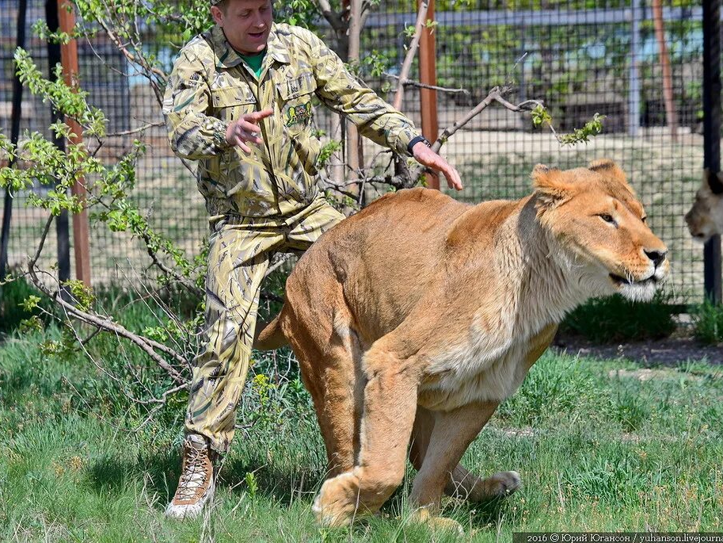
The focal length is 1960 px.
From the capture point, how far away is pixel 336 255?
845 centimetres

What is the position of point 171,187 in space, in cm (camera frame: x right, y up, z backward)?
(-252, 111, -2593)

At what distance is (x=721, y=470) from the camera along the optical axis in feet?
30.0

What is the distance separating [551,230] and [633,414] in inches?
182

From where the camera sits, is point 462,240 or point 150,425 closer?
point 462,240

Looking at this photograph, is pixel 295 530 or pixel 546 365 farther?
pixel 546 365

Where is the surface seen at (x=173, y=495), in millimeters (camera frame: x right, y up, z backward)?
(-872, -1042, -9093)

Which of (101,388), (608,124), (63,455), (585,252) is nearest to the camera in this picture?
(585,252)

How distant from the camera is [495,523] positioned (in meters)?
8.41

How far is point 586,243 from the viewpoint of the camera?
7.18m

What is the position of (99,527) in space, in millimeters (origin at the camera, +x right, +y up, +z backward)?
(-1067, -1041, -7959)

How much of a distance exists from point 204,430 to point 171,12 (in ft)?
12.3

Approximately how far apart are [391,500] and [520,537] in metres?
1.16

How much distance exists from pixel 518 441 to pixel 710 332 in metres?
6.62

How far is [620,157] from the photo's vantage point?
92.9 ft

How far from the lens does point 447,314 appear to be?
297 inches

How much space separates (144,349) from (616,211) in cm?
473

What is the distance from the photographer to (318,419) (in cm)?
867

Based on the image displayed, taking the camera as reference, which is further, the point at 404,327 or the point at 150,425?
the point at 150,425

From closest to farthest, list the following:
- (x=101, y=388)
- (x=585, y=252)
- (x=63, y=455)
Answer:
1. (x=585, y=252)
2. (x=63, y=455)
3. (x=101, y=388)

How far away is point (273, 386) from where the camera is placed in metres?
10.5

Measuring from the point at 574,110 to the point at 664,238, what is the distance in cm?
500

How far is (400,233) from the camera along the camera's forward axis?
8.23 meters
